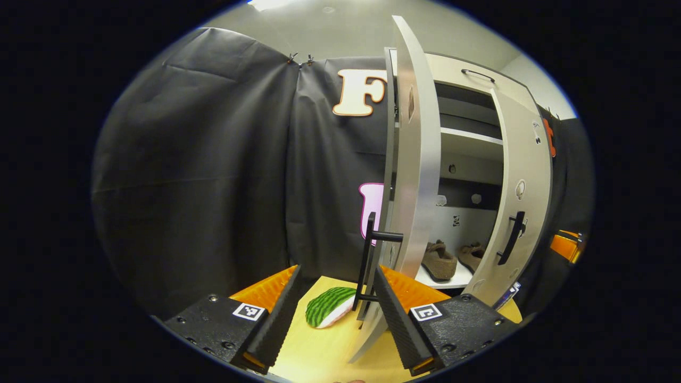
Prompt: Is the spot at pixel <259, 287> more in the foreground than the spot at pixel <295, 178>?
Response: Yes

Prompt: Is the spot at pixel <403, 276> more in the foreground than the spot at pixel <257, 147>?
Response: Yes

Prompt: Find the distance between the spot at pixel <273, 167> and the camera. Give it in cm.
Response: 63.3

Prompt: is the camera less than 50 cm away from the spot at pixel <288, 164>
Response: No

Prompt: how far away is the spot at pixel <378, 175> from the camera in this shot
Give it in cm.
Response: 68.9

